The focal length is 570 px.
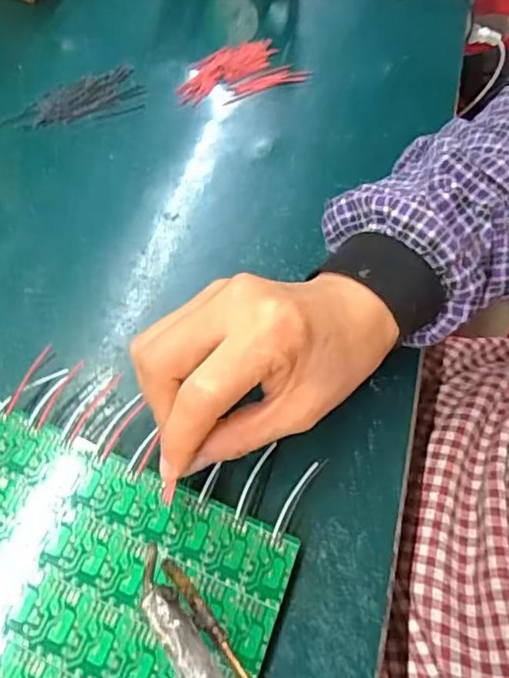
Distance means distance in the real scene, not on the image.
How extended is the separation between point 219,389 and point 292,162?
234 millimetres

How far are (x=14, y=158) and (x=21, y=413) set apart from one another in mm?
205

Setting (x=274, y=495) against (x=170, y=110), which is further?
(x=170, y=110)

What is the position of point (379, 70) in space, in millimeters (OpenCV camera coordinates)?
(99, -223, 463)

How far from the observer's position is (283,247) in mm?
371

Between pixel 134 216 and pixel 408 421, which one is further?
pixel 134 216

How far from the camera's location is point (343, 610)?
275mm

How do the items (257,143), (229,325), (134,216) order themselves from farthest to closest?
(257,143) > (134,216) > (229,325)

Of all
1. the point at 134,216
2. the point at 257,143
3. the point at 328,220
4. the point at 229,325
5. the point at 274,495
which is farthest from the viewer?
the point at 257,143

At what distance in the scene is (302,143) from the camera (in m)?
0.416

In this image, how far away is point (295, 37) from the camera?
1.568 ft

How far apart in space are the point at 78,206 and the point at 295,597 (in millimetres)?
267

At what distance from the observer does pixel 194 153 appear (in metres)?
0.398

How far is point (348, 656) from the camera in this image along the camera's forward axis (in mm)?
267

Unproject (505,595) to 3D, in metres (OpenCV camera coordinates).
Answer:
(0.126, 0.129, 0.325)

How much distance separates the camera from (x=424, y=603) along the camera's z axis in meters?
0.337

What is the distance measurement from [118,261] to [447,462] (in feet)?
0.796

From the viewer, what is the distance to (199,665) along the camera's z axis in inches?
7.37

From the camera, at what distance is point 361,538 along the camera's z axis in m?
0.290

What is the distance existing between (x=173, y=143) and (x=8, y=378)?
0.209 m

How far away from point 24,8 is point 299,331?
17.31 inches

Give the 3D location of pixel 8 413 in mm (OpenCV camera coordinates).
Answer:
(-128, 36, 283)
